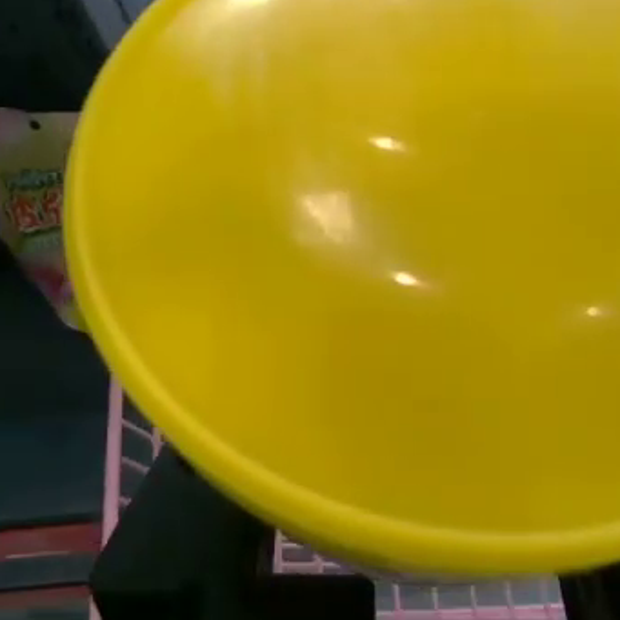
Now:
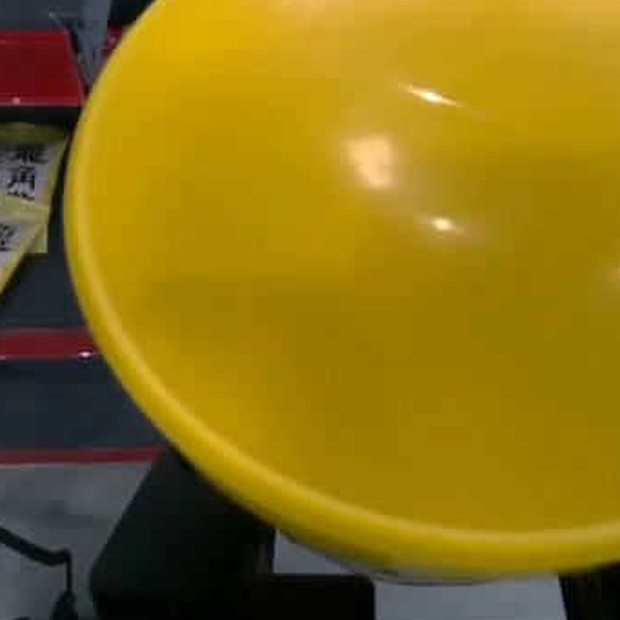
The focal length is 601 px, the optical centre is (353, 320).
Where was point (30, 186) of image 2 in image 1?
out of view
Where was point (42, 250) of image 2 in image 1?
out of view
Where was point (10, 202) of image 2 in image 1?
out of view
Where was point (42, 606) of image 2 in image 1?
out of view
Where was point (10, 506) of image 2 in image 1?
out of view
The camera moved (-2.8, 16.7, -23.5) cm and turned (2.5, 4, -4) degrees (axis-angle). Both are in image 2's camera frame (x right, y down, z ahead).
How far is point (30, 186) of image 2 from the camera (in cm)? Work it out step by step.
Match in image 1: out of view, so can't triangulate
Estimated depth ≈ 74.6 cm
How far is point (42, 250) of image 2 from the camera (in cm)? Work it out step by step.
Match in image 1: out of view, so can't triangulate
Estimated depth ≈ 73.3 cm
